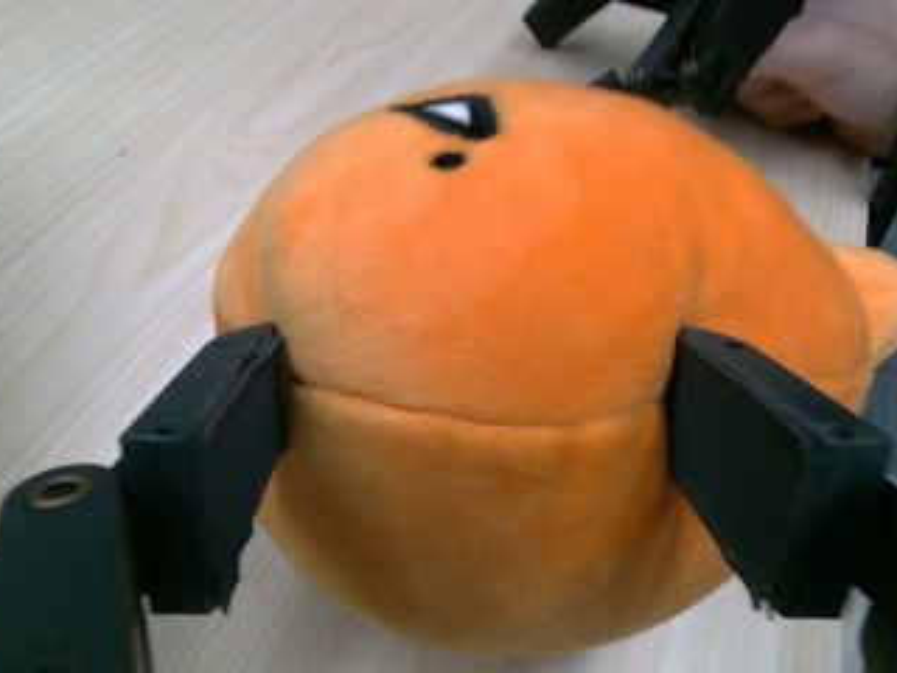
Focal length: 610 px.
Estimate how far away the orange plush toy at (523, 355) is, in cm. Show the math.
Physical span ≈ 9.9 cm
Edges: (353, 607), (682, 121)
Apparent span = √((682 - 353)² + (607 - 121)²) = 587 px
Distance from the camera = focal length × physical span / apparent span = 610 × 9.9 / 587 = 10.3 cm
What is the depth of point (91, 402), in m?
0.19
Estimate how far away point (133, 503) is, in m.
0.07
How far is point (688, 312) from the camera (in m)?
0.09
